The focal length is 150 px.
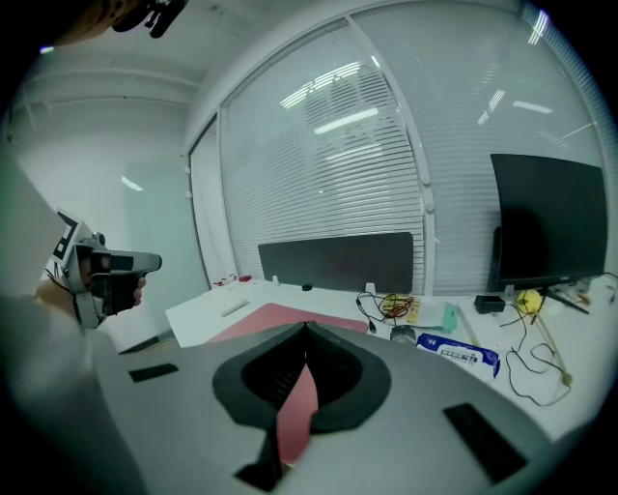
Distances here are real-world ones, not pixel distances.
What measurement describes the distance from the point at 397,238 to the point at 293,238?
0.491 meters

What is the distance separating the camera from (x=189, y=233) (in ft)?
4.809

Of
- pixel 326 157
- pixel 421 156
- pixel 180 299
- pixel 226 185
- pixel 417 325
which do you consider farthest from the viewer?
pixel 180 299

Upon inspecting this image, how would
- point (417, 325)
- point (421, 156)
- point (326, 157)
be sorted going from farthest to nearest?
point (326, 157), point (421, 156), point (417, 325)

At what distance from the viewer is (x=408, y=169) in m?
0.431

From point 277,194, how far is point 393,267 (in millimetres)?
659

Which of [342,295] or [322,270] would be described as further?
[322,270]

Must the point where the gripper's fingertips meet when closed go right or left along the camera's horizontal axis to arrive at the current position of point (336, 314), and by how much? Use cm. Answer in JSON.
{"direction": "right", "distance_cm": 10.2}

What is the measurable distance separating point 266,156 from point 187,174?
1471 mm

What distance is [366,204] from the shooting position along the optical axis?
0.541 m

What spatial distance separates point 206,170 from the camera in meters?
1.442

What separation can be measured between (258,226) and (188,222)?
4.207 ft

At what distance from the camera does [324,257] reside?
0.636m

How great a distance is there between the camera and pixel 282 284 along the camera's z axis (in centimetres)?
81.5

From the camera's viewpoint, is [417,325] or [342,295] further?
[342,295]

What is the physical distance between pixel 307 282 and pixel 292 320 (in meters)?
0.257

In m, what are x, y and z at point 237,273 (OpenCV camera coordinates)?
(-0.583, 0.194, 1.099)

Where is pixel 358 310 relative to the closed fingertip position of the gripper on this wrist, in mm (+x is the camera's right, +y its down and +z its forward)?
(180, 163, 368)

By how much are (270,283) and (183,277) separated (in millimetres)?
1395

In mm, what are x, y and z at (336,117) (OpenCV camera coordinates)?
(120, -581, 509)

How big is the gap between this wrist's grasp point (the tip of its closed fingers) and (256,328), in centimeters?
44.5

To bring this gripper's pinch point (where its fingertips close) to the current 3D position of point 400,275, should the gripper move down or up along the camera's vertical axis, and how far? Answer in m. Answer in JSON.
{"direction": "down", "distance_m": 0.043}

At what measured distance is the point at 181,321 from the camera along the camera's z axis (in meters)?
0.499

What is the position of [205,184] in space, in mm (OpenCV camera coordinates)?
(-1317, -822, 1526)

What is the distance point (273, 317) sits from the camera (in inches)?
20.05

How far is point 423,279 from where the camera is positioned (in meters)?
0.470

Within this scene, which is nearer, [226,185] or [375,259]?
[375,259]
